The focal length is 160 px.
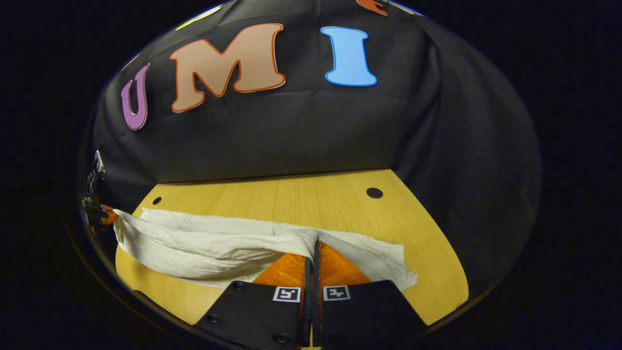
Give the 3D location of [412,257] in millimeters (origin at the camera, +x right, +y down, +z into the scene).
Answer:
(232, 204, 258)

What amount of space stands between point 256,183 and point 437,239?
2.026 feet

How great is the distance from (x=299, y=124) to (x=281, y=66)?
0.214m

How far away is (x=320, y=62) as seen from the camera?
12.92 inches

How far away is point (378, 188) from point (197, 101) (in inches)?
26.44

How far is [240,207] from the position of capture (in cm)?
42.7

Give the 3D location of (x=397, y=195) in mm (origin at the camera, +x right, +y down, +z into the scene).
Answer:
(285, 59, 459)

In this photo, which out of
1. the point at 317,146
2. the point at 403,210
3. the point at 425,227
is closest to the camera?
the point at 425,227

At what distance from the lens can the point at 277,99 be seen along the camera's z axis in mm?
382

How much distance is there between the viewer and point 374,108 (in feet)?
1.395

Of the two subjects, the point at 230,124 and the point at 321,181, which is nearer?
the point at 230,124

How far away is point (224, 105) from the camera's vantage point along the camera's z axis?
1.166 feet

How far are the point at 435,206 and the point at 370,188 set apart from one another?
490 millimetres

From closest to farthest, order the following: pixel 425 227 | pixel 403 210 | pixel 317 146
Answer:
1. pixel 425 227
2. pixel 403 210
3. pixel 317 146

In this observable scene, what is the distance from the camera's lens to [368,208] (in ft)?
1.371

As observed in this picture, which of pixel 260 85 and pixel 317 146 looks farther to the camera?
pixel 317 146

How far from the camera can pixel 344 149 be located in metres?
0.507

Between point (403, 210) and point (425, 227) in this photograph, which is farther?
point (403, 210)

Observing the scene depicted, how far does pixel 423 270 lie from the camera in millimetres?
220

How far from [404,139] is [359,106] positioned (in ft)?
0.806

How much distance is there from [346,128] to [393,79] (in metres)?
0.275

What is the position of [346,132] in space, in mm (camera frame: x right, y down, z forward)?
(110, -170, 469)

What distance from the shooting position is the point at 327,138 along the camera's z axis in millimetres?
475
